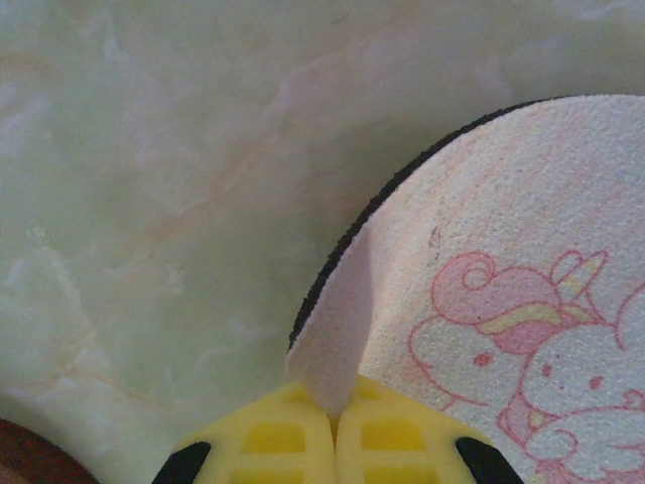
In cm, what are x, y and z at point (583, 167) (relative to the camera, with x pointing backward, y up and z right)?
(-7.8, 1.5, 5.1)

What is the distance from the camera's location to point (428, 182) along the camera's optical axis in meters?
0.08

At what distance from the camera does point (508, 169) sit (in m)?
0.08

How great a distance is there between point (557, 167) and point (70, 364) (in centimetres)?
12.9

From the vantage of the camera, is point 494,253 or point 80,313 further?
point 80,313

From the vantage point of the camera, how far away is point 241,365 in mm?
101

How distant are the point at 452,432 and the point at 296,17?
87 mm

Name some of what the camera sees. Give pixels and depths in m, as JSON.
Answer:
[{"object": "pink cartoon coaster", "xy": [504, 304], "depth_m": 0.085}]

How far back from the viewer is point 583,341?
86 mm

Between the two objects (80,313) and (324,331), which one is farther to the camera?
(80,313)

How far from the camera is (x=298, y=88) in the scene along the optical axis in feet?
0.28

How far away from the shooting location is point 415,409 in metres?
0.07

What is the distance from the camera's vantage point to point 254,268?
9.6 centimetres

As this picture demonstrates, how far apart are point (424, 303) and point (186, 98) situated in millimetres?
71

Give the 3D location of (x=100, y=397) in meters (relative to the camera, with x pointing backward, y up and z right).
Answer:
(-0.107, -0.043, -0.062)

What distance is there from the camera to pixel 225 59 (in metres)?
0.09

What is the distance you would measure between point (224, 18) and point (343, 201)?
1.89 inches
